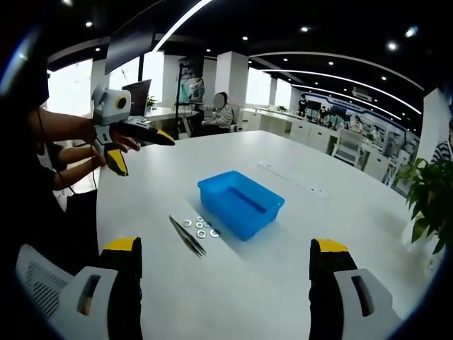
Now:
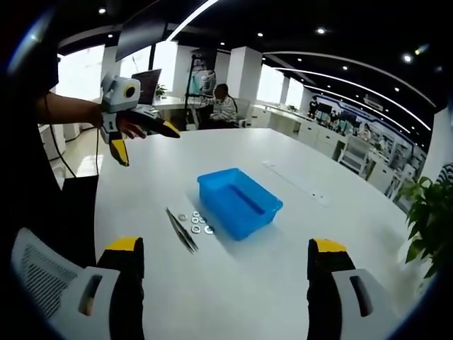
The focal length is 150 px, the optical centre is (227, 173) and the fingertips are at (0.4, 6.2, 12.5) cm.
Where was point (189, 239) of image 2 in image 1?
[196, 244]
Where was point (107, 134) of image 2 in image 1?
[102, 146]
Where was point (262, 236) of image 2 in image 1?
[266, 234]
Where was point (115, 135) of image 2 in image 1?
[111, 146]
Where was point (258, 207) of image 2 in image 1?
[260, 206]
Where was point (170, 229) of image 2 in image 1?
[176, 236]
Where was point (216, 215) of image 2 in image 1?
[219, 218]
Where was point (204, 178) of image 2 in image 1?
[204, 183]
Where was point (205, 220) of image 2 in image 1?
[209, 224]
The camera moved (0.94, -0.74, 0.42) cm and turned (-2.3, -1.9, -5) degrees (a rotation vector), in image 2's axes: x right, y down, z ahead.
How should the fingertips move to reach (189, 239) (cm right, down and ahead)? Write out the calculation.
Same point in image 1: (196, 244)
Lens distortion: small
Corrected for the turn = (196, 244) rotated by (2.3, 1.9, 5) degrees = (196, 234)
Shift in x = 196 - 189 = 7 px, too small to triangulate
Depth ≈ 25.4 cm
Right of the camera ≈ -7.0 cm
Down from the camera ≈ 12.2 cm
Offset = (right, down, depth) - fingertips = (-7.0, 12.2, 25.4) - (0.4, 6.2, 12.5) = (-7.4, 6.0, 12.9) cm
Would the fingertips close on that exact spot? no
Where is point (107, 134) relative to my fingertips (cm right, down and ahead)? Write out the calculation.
Same point in image 1: (102, 146)
Lens distortion: too large to triangulate
Depth ≈ 19.6 cm
Right of the camera ≈ -21.0 cm
Down from the camera ≈ -6.8 cm
Offset = (right, down, depth) - fingertips = (-21.0, -6.8, 19.6) - (0.4, 6.2, 12.5) = (-21.4, -13.0, 7.1) cm
Would the fingertips close on that exact spot? no
